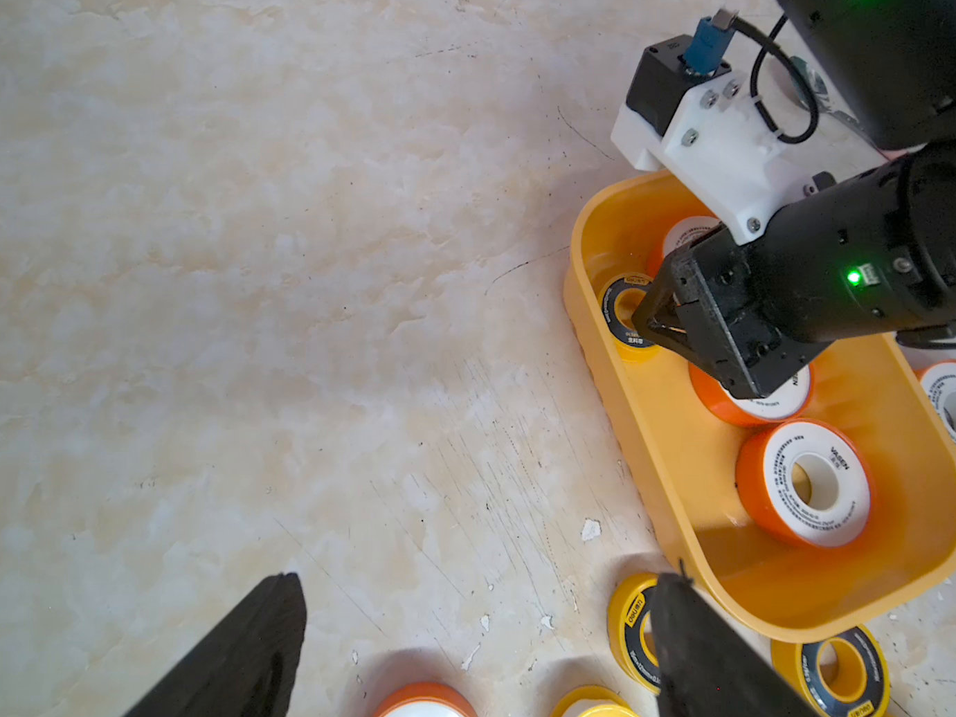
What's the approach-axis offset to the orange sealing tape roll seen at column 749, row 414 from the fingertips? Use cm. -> 17.4 centimeters
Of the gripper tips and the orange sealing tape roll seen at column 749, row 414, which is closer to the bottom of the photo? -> the gripper tips
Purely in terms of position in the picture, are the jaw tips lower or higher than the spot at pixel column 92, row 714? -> higher
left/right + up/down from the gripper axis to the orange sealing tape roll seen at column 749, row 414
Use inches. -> 6.8 inches to the right / 3.1 inches down
